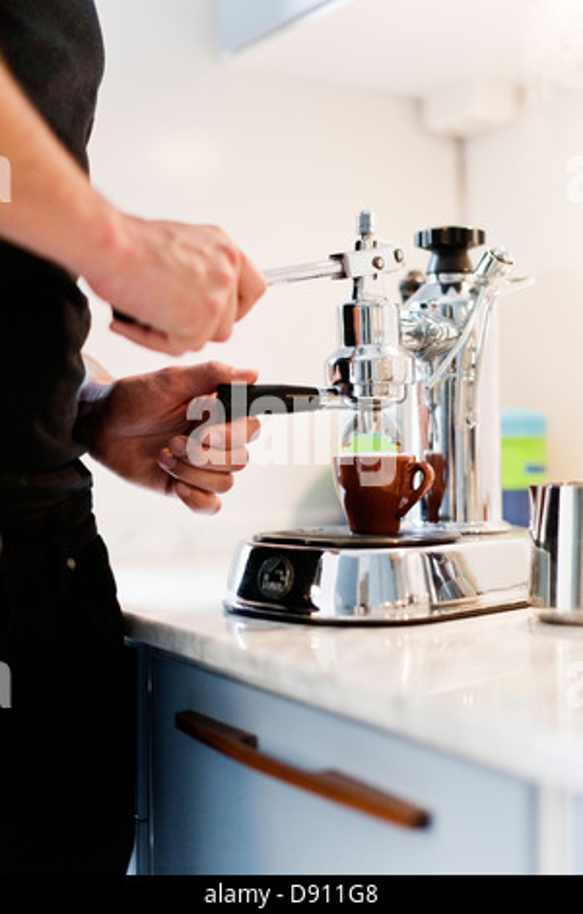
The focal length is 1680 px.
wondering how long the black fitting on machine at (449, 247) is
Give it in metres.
The physical length of the black fitting on machine at (449, 247) comes to roughly 0.06 meters.

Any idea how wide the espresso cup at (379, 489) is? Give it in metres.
To grasp the espresso cup at (379, 489), the gripper must open about 0.08 meters.

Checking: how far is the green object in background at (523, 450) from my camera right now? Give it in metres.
The green object in background at (523, 450) sits 1.99 meters from the camera.

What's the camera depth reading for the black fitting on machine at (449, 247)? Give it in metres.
As far as I can tell, the black fitting on machine at (449, 247) is 1.56 meters from the camera.

